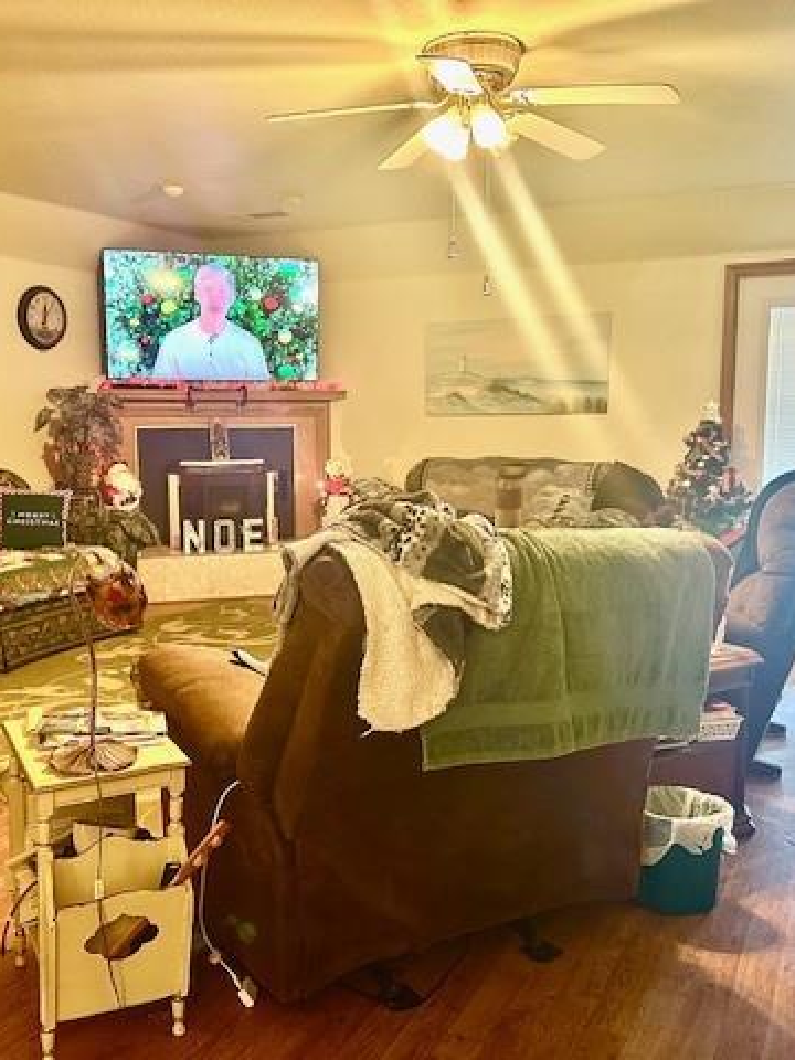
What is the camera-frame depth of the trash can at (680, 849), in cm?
253.1
